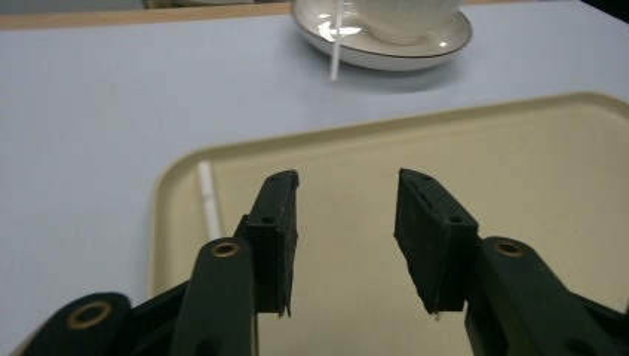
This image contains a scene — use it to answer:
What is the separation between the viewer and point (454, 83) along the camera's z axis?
0.302 m

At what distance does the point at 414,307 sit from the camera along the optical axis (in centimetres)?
15.7

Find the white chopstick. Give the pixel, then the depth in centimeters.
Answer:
[208, 199], 18.7 centimeters

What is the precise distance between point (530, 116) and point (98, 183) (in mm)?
328

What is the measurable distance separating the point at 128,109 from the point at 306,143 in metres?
0.145

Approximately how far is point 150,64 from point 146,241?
0.193 metres

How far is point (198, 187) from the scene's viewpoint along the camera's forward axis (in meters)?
0.197

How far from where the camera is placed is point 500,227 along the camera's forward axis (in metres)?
0.191

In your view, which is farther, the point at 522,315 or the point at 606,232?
the point at 606,232

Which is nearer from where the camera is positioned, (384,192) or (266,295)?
(266,295)

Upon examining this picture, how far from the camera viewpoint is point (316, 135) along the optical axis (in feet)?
0.728

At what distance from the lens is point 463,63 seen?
329 millimetres

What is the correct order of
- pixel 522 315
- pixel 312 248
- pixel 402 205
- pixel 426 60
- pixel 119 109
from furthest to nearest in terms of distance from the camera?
1. pixel 426 60
2. pixel 119 109
3. pixel 312 248
4. pixel 402 205
5. pixel 522 315

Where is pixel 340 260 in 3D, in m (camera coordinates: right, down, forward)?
(0.014, 0.044, 0.171)

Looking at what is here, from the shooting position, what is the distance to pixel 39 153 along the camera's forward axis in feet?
0.700

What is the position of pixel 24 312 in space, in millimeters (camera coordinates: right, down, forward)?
(-133, 62, 147)

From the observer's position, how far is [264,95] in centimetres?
27.2

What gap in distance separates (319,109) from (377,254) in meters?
0.136
